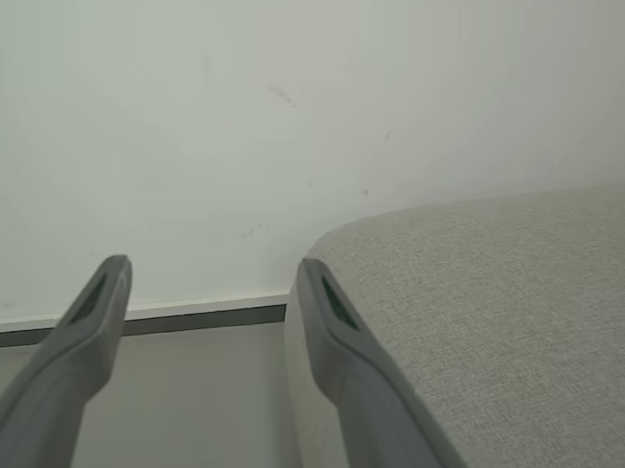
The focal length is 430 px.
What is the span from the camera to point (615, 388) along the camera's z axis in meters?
0.26

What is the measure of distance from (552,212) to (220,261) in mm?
499

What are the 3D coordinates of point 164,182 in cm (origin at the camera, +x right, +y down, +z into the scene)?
(-24.1, -8.6, 66.0)

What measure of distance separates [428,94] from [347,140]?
0.434 feet

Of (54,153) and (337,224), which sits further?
(337,224)

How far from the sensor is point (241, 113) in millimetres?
635

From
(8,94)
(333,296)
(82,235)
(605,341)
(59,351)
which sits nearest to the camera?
(59,351)

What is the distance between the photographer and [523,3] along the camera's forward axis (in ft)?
2.10

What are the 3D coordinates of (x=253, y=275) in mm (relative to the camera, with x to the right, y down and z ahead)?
(-110, 76, 778)

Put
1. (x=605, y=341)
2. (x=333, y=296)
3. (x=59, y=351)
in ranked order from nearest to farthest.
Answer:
1. (x=59, y=351)
2. (x=333, y=296)
3. (x=605, y=341)

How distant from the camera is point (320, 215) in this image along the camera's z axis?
0.74m

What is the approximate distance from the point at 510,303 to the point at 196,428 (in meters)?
0.50

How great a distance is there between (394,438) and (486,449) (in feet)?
0.70

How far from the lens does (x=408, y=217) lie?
0.47 m

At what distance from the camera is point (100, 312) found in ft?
0.26

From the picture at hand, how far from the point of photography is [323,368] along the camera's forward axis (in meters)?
0.09

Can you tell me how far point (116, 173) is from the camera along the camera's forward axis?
636 mm

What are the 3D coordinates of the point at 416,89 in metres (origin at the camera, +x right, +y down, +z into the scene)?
(0.148, -0.214, 0.671)

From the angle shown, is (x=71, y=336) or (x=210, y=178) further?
(x=210, y=178)

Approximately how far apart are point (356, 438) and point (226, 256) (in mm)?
693

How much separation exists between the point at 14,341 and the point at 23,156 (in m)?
0.41

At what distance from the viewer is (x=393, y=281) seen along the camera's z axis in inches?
14.86

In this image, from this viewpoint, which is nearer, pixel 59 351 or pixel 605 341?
pixel 59 351
